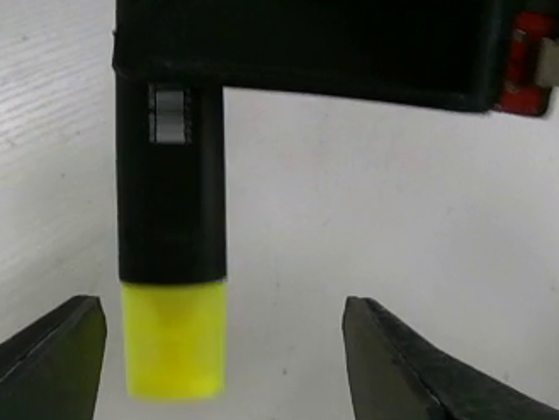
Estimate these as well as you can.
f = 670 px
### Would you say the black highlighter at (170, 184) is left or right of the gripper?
left

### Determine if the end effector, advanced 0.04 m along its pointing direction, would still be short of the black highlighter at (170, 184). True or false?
false

